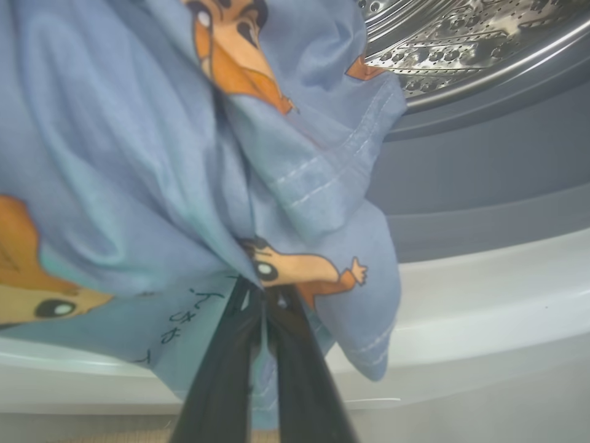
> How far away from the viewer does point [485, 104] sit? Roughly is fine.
15cm
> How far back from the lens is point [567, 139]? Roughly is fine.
12cm
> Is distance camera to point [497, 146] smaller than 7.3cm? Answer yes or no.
no
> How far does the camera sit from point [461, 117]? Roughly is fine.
15cm
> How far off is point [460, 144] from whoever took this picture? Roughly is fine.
14cm
